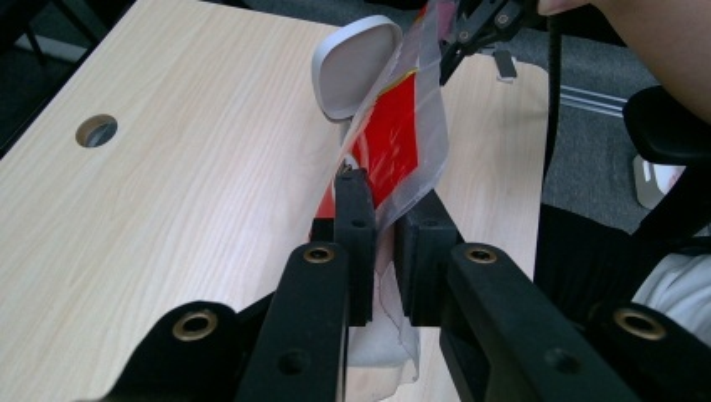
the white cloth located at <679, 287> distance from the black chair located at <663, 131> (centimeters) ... 15
